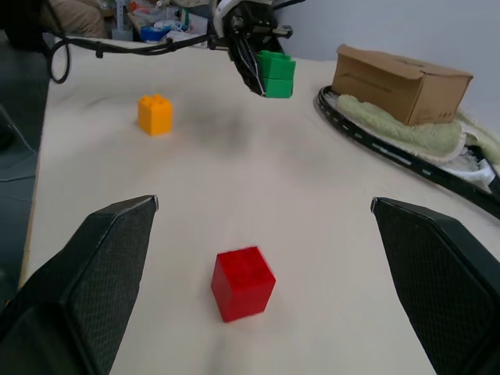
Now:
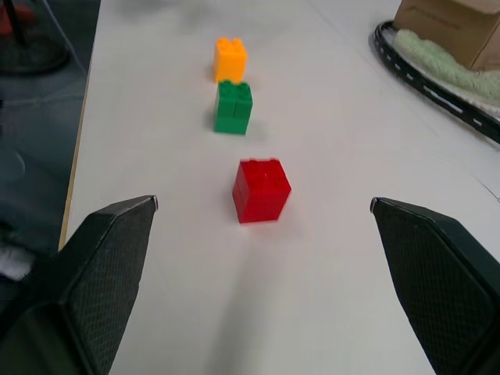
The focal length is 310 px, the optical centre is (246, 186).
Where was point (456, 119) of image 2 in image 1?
[408, 171]
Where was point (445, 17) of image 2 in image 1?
[376, 82]
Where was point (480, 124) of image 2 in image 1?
[429, 174]
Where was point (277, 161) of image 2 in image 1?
[256, 249]
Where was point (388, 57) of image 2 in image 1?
[335, 119]
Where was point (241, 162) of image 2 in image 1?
[218, 254]
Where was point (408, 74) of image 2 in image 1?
[356, 133]
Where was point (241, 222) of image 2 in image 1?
[225, 321]
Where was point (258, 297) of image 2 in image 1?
out of view
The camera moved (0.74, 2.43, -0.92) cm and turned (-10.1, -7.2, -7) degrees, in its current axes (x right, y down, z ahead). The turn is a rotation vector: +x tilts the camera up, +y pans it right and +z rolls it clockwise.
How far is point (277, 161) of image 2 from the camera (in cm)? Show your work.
Match in image 1: (256, 249)
Lens distortion: small
Without the rotation = (256, 249) rotated by (10.1, 7.2, 7) degrees = (290, 197)
Shift in y = 197 - 161 = 36 px
Pixels from centre = 197 - 186 = 11 px
Depth = (focal length × move down - pixels from centre × move ahead) / shift = (310 × 2.43 - 11 × (-0.92)) / 36 = (753.3 - (-10.12)) / 36 = 763.42 / 36 = 21.2 cm
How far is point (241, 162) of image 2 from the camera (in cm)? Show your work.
Match in image 1: (218, 254)
Lens distortion: small
Without the rotation = (218, 254) rotated by (10.1, 7.2, 7) degrees = (253, 197)
Shift in y = 197 - 162 = 35 px
Pixels from centre = 197 - 186 = 11 px
Depth = (focal length × move down - pixels from centre × move ahead) / shift = (310 × 2.43 - 11 × (-0.92)) / 35 = (753.3 - (-10.12)) / 35 = 763.42 / 35 = 21.8 cm
